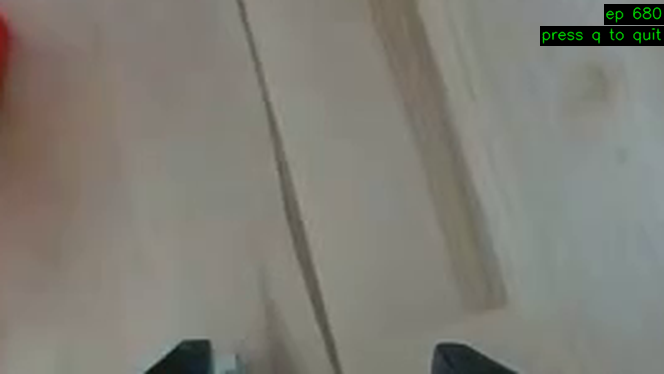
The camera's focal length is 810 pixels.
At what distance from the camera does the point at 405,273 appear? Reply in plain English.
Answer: Maybe 200 mm.
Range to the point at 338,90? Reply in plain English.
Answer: I'd say 212 mm.
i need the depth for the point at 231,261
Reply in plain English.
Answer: Close to 210 mm.
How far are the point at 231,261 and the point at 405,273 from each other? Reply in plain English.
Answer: 46 mm
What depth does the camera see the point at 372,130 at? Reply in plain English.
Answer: About 208 mm from the camera.
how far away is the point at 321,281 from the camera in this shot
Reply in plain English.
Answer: 204 mm or so.
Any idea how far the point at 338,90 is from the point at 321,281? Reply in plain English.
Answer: Around 50 mm.
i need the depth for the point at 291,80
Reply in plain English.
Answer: The camera is 215 mm from the point at 291,80.
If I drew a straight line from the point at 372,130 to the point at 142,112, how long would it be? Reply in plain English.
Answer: About 66 mm apart.
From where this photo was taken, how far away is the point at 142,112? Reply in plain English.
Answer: Depth: 224 mm.
